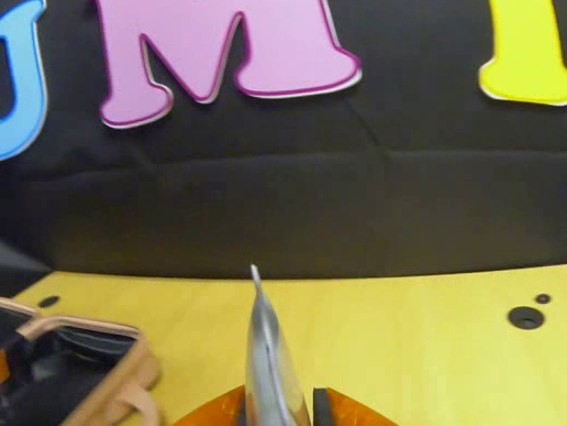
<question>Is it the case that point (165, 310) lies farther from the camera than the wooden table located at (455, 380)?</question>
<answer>yep</answer>
